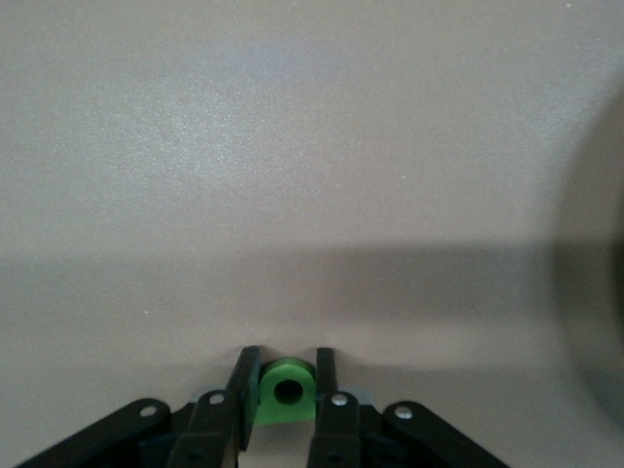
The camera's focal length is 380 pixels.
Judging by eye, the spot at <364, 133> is 149 millimetres from the camera.
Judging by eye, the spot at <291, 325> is 157 millimetres from the camera.
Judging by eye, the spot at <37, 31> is 153 millimetres from the camera.
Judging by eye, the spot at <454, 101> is 146 millimetres from the camera.
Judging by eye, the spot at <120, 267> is 159 millimetres from the camera.
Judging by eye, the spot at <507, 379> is 153 millimetres from the camera.
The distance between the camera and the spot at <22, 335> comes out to 164 millimetres.
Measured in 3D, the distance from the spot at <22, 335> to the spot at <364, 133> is 170 millimetres.
